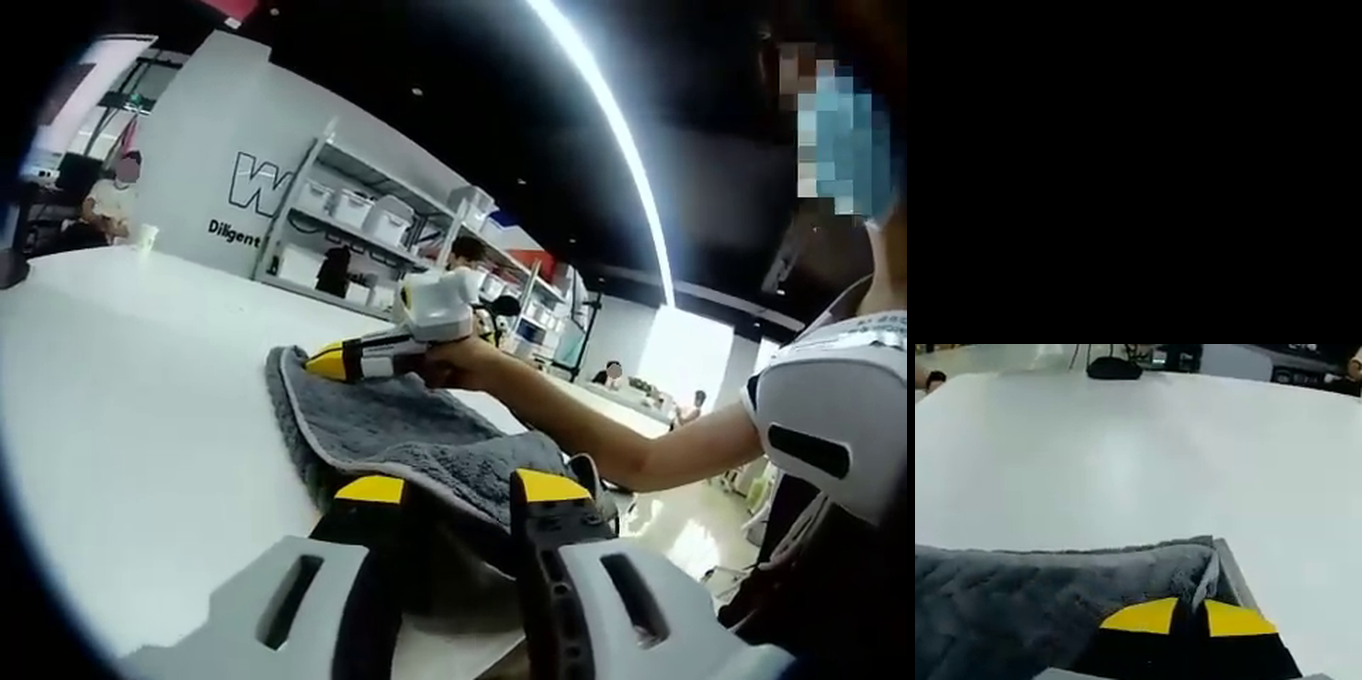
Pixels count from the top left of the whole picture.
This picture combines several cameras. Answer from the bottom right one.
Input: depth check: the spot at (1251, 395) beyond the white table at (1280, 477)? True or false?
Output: True
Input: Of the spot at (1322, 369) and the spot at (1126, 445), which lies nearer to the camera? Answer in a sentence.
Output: That's the spot at (1126, 445).
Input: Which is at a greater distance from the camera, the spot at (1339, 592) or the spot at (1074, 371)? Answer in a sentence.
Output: That would be the spot at (1074, 371).
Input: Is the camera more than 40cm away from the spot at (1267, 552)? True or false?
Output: False
